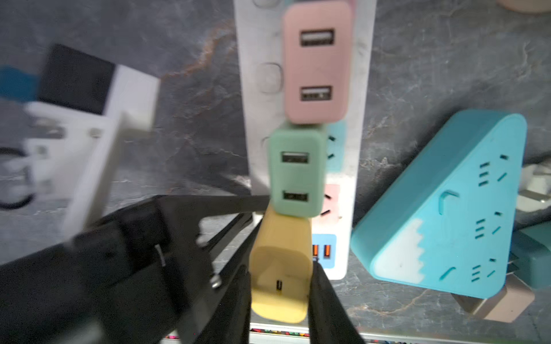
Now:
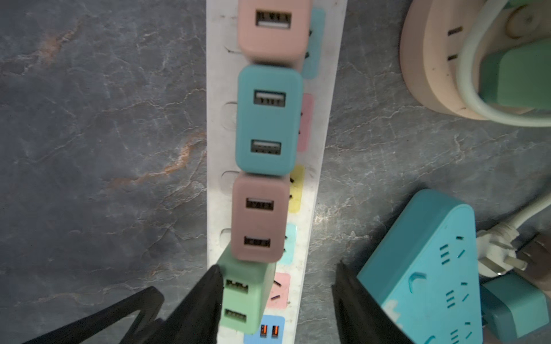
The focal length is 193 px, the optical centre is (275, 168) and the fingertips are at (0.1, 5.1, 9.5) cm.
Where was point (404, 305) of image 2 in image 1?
[429, 227]
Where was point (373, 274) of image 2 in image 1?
[401, 192]
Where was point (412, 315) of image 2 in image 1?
[435, 239]
